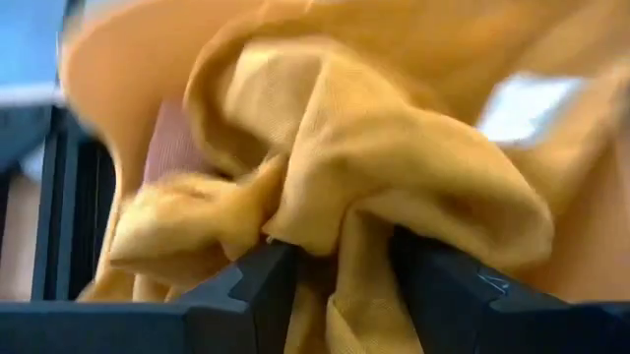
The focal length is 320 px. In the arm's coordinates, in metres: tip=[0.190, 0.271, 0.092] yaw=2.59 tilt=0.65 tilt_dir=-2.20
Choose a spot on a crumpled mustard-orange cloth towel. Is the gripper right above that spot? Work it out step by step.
Crumpled mustard-orange cloth towel: at (395, 187)
Where the gripper would land: (347, 236)
Error right in the image ≈ 0.008 m
Error up in the image ≈ 0.008 m
Image right, in the arm's axes = (cos(yaw), sin(yaw)) = (cos(2.59), sin(2.59)) = (-0.852, 0.524)
Image up, in the arm's axes = (-sin(yaw), cos(yaw)) = (-0.524, -0.852)
Move = error right * image right + error up * image up = 0.008 * (-0.852, 0.524) + 0.008 * (-0.524, -0.852) = (-0.011, -0.003) m
Goal = tip + move = (0.190, 0.271) + (-0.011, -0.003) = (0.179, 0.268) m
Distance to move = sqrt((-0.011)^2 + (-0.003)^2) = 0.011 m
Lined up (within 0.02 m)? 0.011 < 0.02, so yes
